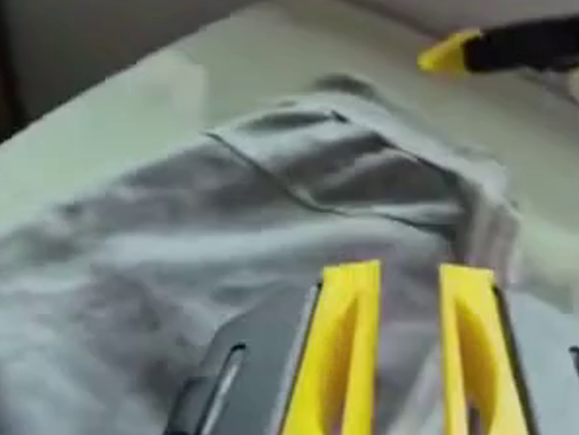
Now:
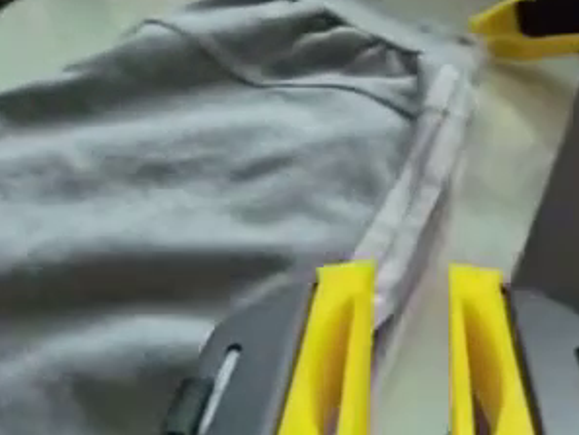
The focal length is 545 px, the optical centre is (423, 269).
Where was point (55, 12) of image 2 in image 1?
[106, 119]
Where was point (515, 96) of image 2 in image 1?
[550, 217]
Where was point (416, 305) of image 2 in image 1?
hidden
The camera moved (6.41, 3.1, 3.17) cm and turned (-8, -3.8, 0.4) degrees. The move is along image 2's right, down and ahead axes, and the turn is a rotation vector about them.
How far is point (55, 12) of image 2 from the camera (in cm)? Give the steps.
Match in image 1: (106, 119)
Lens distortion: too large to triangulate
Estimated depth: about 34.5 cm
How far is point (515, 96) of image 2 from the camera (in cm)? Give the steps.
Match in image 1: (550, 217)
Lens distortion: too large to triangulate
Estimated depth: about 39.1 cm
